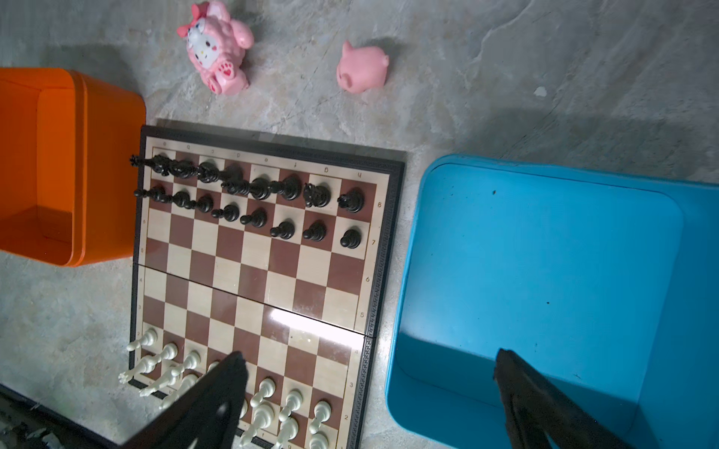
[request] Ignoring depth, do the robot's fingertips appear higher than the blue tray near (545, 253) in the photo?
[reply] No.
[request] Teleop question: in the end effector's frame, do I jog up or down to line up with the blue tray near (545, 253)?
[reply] Down.
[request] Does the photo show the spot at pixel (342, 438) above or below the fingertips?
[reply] Below.
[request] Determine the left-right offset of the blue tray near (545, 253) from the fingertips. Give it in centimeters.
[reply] Right 14.0 cm.
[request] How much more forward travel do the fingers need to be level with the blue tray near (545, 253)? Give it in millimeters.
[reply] 104 mm.
